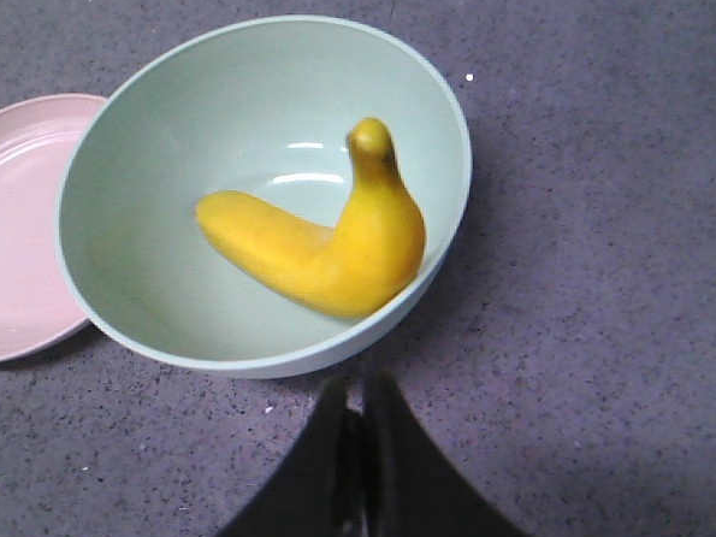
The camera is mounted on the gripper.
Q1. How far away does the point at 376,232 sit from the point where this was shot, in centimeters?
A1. 21.9 centimeters

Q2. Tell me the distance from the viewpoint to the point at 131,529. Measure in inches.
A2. 11.9 inches

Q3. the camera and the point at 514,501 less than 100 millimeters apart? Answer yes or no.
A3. No

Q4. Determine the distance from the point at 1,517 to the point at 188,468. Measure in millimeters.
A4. 103 millimeters

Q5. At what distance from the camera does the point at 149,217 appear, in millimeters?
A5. 331 millimeters

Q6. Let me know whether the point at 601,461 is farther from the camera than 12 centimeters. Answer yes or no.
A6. Yes

